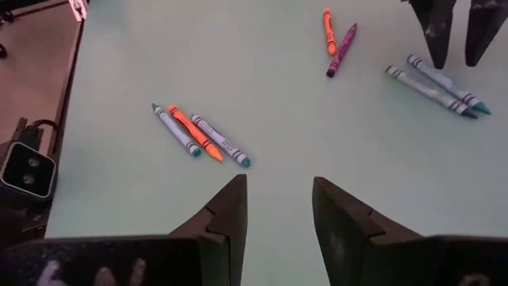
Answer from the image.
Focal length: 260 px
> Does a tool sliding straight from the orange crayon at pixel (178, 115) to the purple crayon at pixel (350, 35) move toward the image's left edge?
no
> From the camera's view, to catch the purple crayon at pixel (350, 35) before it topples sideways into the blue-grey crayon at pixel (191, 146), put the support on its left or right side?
left
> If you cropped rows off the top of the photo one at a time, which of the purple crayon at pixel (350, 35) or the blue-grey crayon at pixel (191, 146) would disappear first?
the purple crayon
